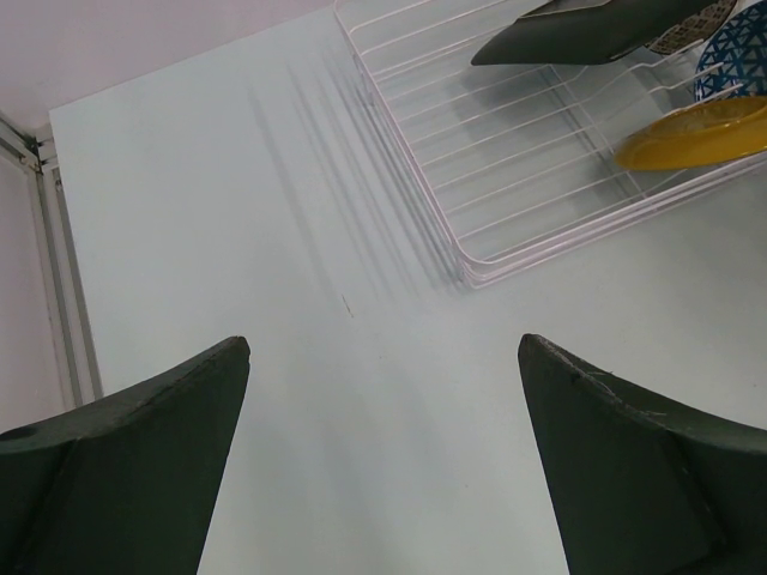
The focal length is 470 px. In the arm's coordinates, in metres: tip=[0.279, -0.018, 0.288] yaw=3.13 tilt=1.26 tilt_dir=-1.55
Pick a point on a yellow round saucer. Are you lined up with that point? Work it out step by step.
Yellow round saucer: pixel (720, 131)
Spot straight below the gripper: (415, 429)
Offset right in the image ≈ 0.255 m
Offset up in the image ≈ 0.218 m
Image right, in the arm's axes = (cos(yaw), sin(yaw)) = (cos(3.13), sin(3.13)) = (-1.000, 0.012)
Image up, in the arm's axes = (-sin(yaw), cos(yaw)) = (-0.012, -1.000)
Move = offset right · image right + offset up · image up = 0.255 · (-1.000, 0.012) + 0.218 · (-0.012, -1.000) = (-0.258, -0.215) m
New position = tip + move = (0.279, -0.018) + (-0.258, -0.215) = (0.021, -0.233) m
Distance to move = √((-0.258)² + (-0.215)²) = 0.336 m
Lined up (within 0.02 m)? 0.336 ≥ 0.02, so no
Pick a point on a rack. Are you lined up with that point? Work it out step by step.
Rack: pixel (507, 146)
Spot straight below the gripper: (415, 429)
Offset right in the image ≈ 0.106 m
Offset up in the image ≈ 0.288 m
Image right, in the arm's axes = (cos(yaw), sin(yaw)) = (cos(3.13), sin(3.13)) = (-1.000, 0.012)
Image up, in the arm's axes = (-sin(yaw), cos(yaw)) = (-0.012, -1.000)
Move = offset right · image right + offset up · image up = 0.106 · (-1.000, 0.012) + 0.288 · (-0.012, -1.000) = (-0.109, -0.287) m
New position = tip + move = (0.279, -0.018) + (-0.109, -0.287) = (0.170, -0.305) m
Distance to move = √((-0.109)² + (-0.287)²) = 0.307 m
Lined up (within 0.02 m)? 0.307 ≥ 0.02, so no
